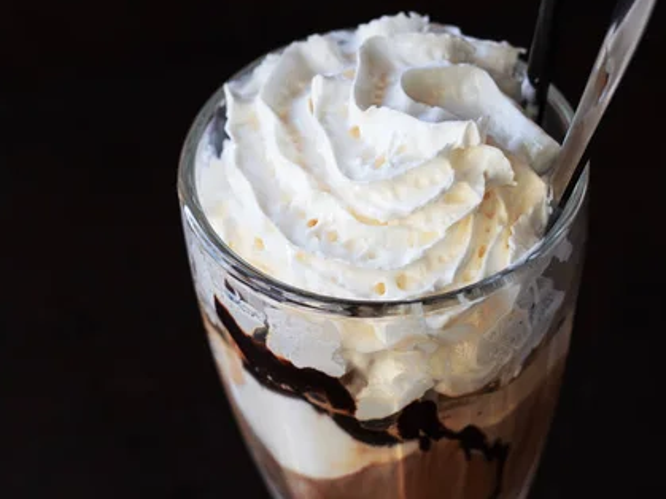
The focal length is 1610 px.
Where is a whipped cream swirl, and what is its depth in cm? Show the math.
Location: (380, 164)
Opposite edges: (199, 180), (555, 148)
Size in pixels = sqrt((555 - 199)^2 + (180 - 148)^2) = 357 px
Real size: about 7.3 cm
Distance = focal length * real size / size in pixels = 1610 * 7.3 / 357 = 32.9 cm
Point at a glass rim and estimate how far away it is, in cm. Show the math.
Location: (353, 304)
Opposite edges: (185, 221), (553, 247)
Size in pixels = sqrt((553 - 185)^2 + (247 - 221)^2) = 369 px
Real size: about 7.3 cm
Distance = focal length * real size / size in pixels = 1610 * 7.3 / 369 = 31.9 cm
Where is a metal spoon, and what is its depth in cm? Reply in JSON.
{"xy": [615, 43], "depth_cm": 30.4}
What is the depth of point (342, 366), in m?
0.31
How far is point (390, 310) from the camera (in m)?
0.30
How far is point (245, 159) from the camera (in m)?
0.34
